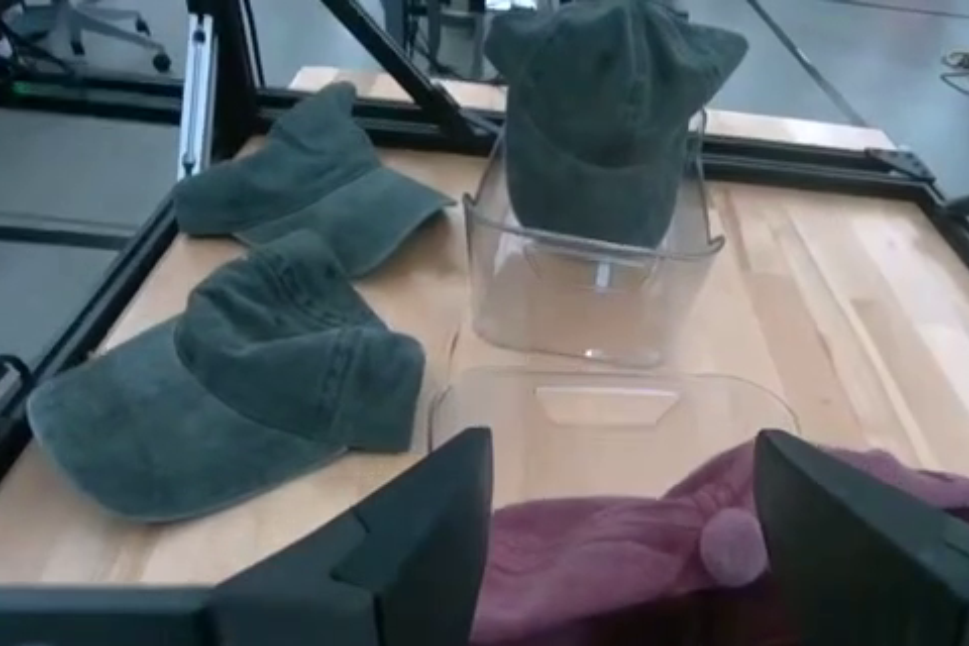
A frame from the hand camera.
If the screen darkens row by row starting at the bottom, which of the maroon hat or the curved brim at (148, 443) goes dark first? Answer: the maroon hat
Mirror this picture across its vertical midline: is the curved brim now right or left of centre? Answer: right
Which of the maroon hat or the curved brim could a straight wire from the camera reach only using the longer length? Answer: the curved brim
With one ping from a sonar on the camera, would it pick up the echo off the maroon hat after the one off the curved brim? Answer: no
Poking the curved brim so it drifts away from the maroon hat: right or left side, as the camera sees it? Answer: right
